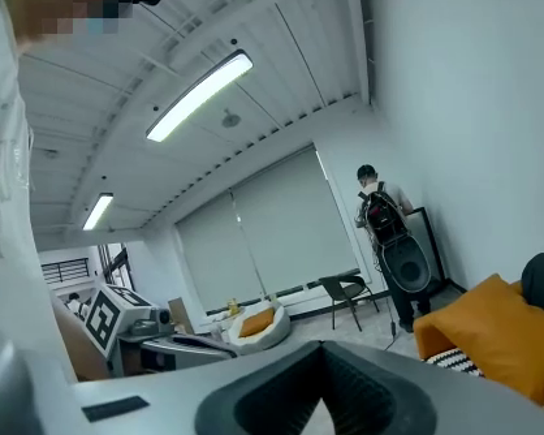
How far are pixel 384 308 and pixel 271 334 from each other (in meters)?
1.436

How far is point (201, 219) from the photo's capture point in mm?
3872

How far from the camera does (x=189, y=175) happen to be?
136.52 inches

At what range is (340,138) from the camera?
2.603m

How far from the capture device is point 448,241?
1403mm

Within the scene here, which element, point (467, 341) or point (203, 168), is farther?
point (203, 168)

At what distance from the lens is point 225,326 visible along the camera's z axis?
3.022m

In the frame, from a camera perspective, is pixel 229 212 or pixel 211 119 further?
pixel 229 212

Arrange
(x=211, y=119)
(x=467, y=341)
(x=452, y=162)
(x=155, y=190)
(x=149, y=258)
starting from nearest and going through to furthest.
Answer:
(x=467, y=341) < (x=452, y=162) < (x=211, y=119) < (x=155, y=190) < (x=149, y=258)

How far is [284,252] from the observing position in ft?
10.050

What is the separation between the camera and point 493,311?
343mm

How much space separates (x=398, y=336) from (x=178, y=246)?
13.723 ft

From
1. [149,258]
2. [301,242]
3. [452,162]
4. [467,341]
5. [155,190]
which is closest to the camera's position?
[467,341]

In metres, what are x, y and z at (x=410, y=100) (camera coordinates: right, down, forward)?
(1.099, -1.041, 1.291)

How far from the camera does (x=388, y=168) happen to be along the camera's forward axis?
2.271 m

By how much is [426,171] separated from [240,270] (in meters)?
3.129

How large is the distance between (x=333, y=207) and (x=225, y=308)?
273.3 cm

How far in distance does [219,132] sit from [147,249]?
3.519 m

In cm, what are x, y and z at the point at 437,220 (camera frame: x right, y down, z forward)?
(166.8, -0.4, 155.2)

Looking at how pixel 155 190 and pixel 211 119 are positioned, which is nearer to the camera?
pixel 211 119

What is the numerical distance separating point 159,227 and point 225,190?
6.553 ft

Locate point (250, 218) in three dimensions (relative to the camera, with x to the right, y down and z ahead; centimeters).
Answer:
(-35.8, 0.9, 335.1)

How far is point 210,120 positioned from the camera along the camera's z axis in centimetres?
241.2
